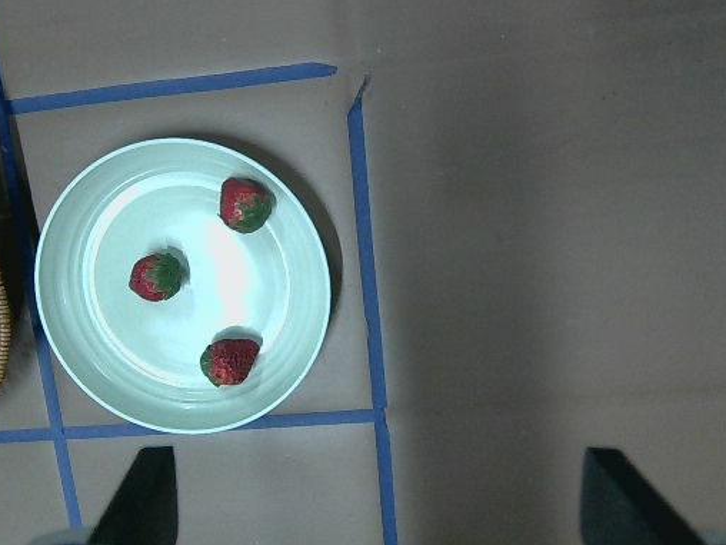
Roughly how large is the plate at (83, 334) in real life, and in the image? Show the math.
Actual size ≈ 20.0 cm
Edges: (158, 140), (207, 432)
Apparent size = sqrt((207 - 158)^2 + (432 - 140)^2) = 296 px
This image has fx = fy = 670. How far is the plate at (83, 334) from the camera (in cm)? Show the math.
Distance = focal length * actual size / apparent size = 670 * 20.0 / 296 = 45.3 cm
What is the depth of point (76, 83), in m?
0.44
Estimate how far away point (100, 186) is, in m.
0.44
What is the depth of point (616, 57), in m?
0.41
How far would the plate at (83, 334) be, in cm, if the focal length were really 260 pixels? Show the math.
Distance = focal length * actual size / apparent size = 260 * 20.0 / 296 = 17.6 cm
